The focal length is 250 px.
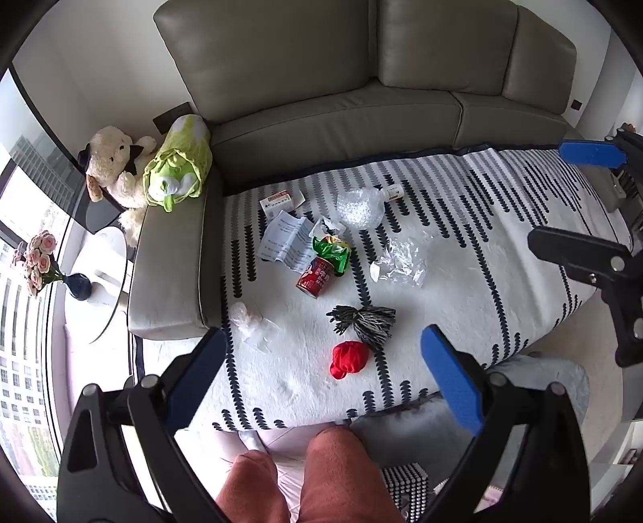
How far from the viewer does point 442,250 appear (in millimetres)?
654

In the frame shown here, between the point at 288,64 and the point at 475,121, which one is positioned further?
the point at 475,121

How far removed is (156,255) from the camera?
59.4 centimetres

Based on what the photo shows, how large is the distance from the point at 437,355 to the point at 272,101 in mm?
854

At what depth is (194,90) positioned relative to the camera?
0.577 meters

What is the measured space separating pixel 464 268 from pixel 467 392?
66.5cm

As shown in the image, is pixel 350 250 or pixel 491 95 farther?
pixel 491 95

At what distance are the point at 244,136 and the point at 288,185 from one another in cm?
23.0

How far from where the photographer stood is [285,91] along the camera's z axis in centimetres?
66.4

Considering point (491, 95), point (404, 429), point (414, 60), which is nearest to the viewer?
point (404, 429)

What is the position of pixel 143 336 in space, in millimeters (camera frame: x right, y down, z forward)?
(-513, 214, 544)

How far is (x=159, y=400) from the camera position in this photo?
6.4 centimetres

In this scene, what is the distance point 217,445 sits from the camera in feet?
2.575

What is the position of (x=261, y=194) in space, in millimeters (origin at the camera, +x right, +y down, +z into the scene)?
(-212, -233, 816)

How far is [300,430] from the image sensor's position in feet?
2.544

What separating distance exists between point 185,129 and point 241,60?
28.6 centimetres

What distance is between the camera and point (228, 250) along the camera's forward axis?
0.725 meters

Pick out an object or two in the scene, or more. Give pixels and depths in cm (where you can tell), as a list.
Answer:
- green plush [179, 165]: 55.6 cm
- teddy bear [115, 165]
- small box [281, 200]: 72.2 cm
- red cloth ball [349, 359]: 50.9 cm
- folded paper leaflet [287, 239]: 68.1 cm
- striped tassel [368, 324]: 56.4 cm
